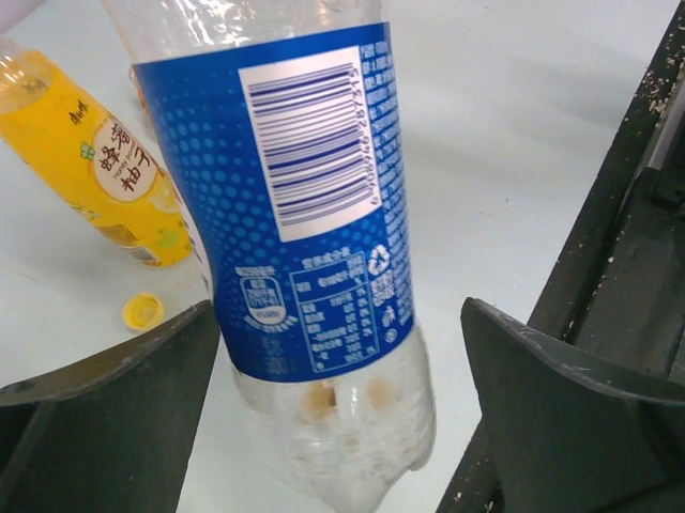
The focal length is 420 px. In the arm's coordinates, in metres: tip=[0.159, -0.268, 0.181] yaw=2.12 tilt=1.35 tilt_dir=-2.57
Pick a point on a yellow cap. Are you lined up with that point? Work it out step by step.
Yellow cap: pixel (143, 310)
Where the gripper would land, going straight down: (341, 309)
Offset right in the image ~ -0.182 m
Offset up in the image ~ 0.068 m
Image right, in the arm's axes = (cos(yaw), sin(yaw)) = (cos(2.12), sin(2.12)) = (-0.522, 0.853)
Image up, in the arm's axes = (-sin(yaw), cos(yaw)) = (-0.853, -0.522)
Move = offset right * image right + offset up * image up = -0.182 * (-0.522, 0.853) + 0.068 * (-0.853, -0.522) = (0.037, -0.191) m
Target = tip + move = (0.159, -0.268) + (0.037, -0.191) = (0.196, -0.459) m
Distance to move = sqrt(0.037**2 + (-0.191)**2) = 0.195 m
Lined up (within 0.02 m)? 0.195 >= 0.02, so no
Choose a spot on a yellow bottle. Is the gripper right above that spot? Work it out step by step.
Yellow bottle: pixel (77, 146)
Where the gripper would land, going straight down: (341, 309)
Offset right in the image ~ -0.158 m
Offset up in the image ~ 0.118 m
Image right, in the arm's axes = (cos(yaw), sin(yaw)) = (cos(2.12), sin(2.12)) = (-0.522, 0.853)
Image up, in the arm's axes = (-sin(yaw), cos(yaw)) = (-0.853, -0.522)
Move = offset right * image right + offset up * image up = -0.158 * (-0.522, 0.853) + 0.118 * (-0.853, -0.522) = (-0.018, -0.196) m
Target = tip + move = (0.159, -0.268) + (-0.018, -0.196) = (0.141, -0.464) m
Distance to move = sqrt((-0.018)**2 + (-0.196)**2) = 0.197 m
Lined up (within 0.02 m)? 0.197 >= 0.02, so no
